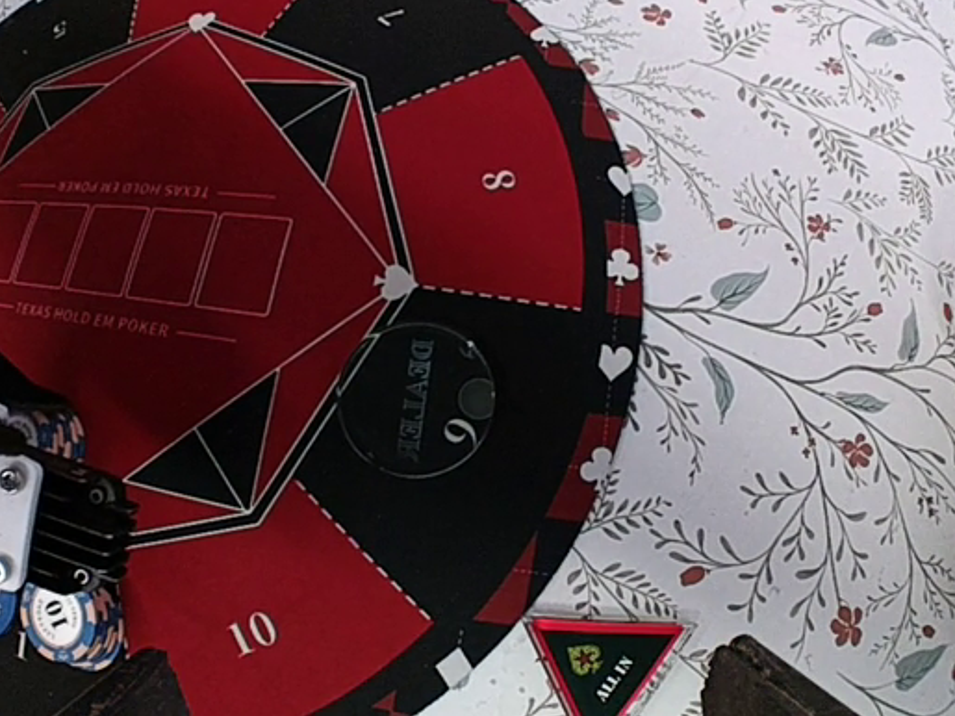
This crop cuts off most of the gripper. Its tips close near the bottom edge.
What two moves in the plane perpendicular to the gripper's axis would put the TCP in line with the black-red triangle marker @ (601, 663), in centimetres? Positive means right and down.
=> [+6.1, +10.5]
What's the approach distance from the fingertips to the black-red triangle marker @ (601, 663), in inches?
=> 3.3
